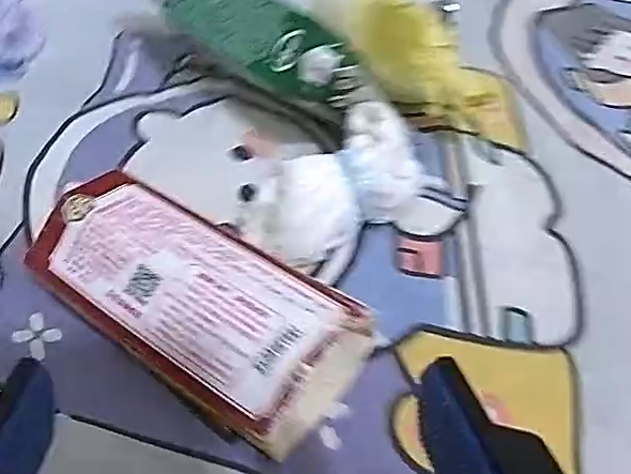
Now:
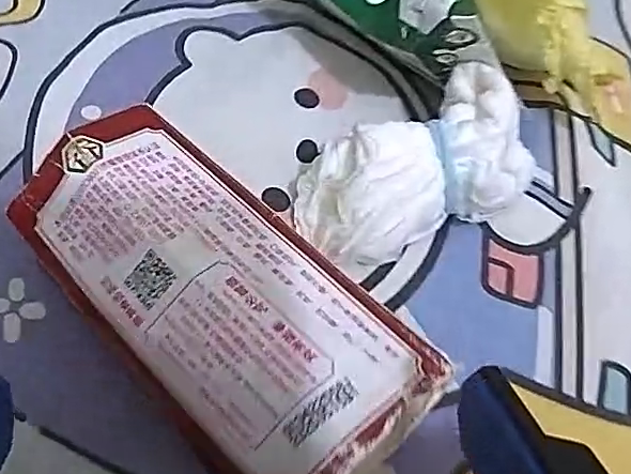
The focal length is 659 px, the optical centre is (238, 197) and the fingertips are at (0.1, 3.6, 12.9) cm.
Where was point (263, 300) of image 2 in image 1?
[227, 284]
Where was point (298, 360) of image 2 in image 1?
[258, 318]
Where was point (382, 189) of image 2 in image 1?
[305, 204]
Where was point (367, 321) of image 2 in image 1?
[304, 290]
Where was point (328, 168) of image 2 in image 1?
[263, 198]
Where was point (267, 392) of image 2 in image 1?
[239, 343]
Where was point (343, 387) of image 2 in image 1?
[292, 331]
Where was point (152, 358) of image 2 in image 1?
[152, 338]
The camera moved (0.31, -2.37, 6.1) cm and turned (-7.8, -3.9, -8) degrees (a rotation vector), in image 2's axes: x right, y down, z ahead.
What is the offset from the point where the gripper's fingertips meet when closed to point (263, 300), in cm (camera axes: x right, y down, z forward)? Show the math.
In image 1: (227, 284)
Lens distortion: small
With the camera's turn undone = (227, 284) rotated by (7.8, 3.9, 8) degrees = (266, 195)
Parallax in y = 195 - 300 = -105 px
Pixels from centre = 195 - 197 = -2 px
Depth = (focal length * move down - pixels from centre * move ahead) / parallax = (659 * (-2.37) - (-2) * 6.1) / (-105) = (-1561.83 - (-12.2)) / (-105) = -1549.63 / (-105) = 14.8 cm
Right of the camera = (x - centre x) * depth / focal length = (263 - 238) * 14.8 / 659 = 0.6 cm
Down from the camera = (y - centre y) * depth / focal length = (300 - 197) * 14.8 / 659 = 2.3 cm
From the fingertips = (right, down, depth) - fingertips = (0.6, 2.3, 14.8) - (0.1, 3.6, 12.9) = (0.5, -1.3, 1.9) cm
Would closing now pinch that exact spot? no
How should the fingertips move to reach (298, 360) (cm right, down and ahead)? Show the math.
In image 1: (258, 318)
Lens distortion: small
With the camera's turn undone = (258, 318) rotated by (7.8, 3.9, 8) degrees = (292, 232)
Parallax in y = 232 - 360 = -128 px
Pixels from centre = 232 - 197 = 35 px
Depth = (focal length * move down - pixels from centre * move ahead) / parallax = (659 * (-2.37) - 35 * 6.1) / (-128) = (-1561.83 - 213.5) / (-128) = -1775.33 / (-128) = 13.9 cm
Right of the camera = (x - centre x) * depth / focal length = (298 - 238) * 13.9 / 659 = 1.3 cm
Down from the camera = (y - centre y) * depth / focal length = (360 - 197) * 13.9 / 659 = 3.4 cm
From the fingertips = (right, down, depth) - fingertips = (1.3, 3.4, 13.9) - (0.1, 3.6, 12.9) = (1.2, -0.2, 1.0) cm
Would closing now pinch that exact spot? maybe
